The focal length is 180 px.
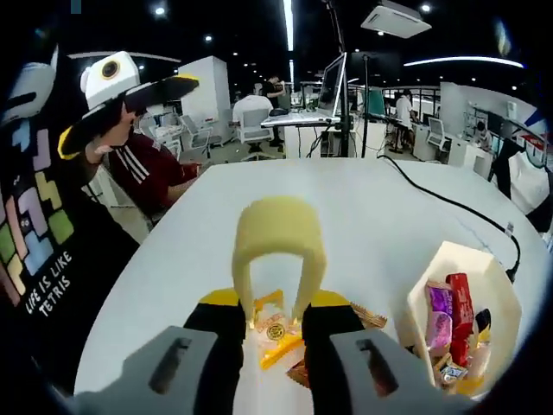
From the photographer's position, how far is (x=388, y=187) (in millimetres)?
342

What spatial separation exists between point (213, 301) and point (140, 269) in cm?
18.9

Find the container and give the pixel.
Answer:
(495,288)

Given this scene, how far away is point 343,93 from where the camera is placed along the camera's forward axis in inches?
23.35

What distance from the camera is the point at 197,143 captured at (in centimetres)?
268.3

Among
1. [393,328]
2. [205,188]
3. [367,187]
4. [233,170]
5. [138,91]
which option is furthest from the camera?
[233,170]

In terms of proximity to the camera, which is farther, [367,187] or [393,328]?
[367,187]

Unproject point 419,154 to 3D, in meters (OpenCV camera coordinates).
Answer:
(3.043, -1.082, 2.789)

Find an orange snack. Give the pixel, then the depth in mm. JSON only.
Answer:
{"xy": [278, 333], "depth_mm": 119}

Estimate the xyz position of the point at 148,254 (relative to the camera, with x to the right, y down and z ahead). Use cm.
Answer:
(-18.6, 7.2, 21.5)

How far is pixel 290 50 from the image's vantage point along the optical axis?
11.315 feet

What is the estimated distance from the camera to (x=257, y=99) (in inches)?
90.14

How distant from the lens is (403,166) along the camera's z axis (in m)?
0.454

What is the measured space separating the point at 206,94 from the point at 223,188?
464.1 centimetres

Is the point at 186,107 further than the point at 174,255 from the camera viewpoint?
Yes

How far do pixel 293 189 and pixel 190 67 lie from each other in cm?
521.3

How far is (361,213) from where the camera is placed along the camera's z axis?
0.884 ft

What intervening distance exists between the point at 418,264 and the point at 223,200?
33.8 cm

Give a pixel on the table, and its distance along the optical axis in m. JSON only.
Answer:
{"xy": [363, 225], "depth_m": 0.244}

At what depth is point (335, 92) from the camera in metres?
0.486
